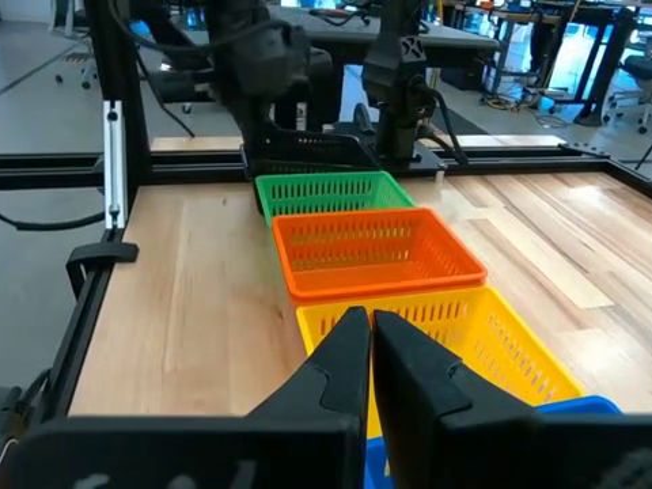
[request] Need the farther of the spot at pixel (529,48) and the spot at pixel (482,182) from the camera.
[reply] the spot at pixel (529,48)
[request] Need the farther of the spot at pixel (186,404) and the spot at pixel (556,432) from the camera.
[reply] the spot at pixel (186,404)
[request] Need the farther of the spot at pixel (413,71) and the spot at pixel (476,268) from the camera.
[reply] the spot at pixel (413,71)
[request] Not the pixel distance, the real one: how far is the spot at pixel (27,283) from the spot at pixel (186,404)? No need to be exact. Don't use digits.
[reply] one hundred fifty-eight centimetres
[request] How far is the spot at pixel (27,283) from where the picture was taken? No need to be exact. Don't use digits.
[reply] one hundred fifty-five centimetres
